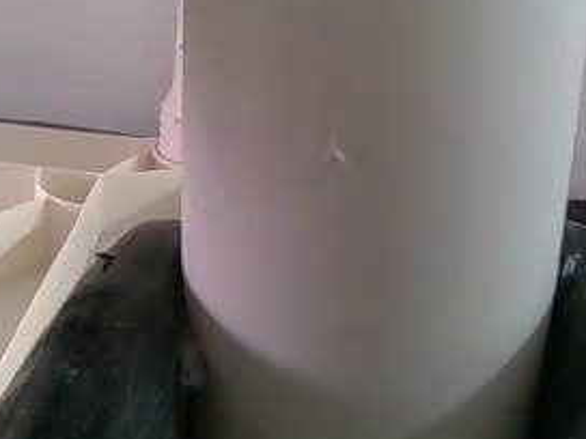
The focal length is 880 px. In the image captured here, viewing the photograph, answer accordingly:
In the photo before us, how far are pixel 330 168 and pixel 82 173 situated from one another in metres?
0.473

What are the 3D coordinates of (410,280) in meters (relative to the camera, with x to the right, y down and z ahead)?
(0.009, 0.005, 0.066)

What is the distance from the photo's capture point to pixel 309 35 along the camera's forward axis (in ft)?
0.207

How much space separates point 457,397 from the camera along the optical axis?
0.229ft

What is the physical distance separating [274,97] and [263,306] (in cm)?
1.7

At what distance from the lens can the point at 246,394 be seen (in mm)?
72

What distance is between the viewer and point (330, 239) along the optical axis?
0.215 ft

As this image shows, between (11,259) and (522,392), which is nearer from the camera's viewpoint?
(522,392)

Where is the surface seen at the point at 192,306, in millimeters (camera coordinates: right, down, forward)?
(-9, 8, 75)

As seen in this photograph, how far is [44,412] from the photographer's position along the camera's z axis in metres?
0.061

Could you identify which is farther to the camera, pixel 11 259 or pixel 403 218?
pixel 11 259

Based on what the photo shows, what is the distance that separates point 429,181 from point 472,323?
0.040 ft

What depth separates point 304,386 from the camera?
2.73 inches

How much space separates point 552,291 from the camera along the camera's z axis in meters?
0.074

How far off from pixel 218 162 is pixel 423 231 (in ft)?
0.056

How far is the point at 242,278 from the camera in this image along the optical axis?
70 mm

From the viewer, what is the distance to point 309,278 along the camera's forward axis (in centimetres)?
6.7

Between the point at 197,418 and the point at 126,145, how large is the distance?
19.41 inches

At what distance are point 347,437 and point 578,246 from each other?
0.027m

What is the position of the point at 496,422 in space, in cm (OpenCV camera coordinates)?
(1.7, 1.7, 7.3)
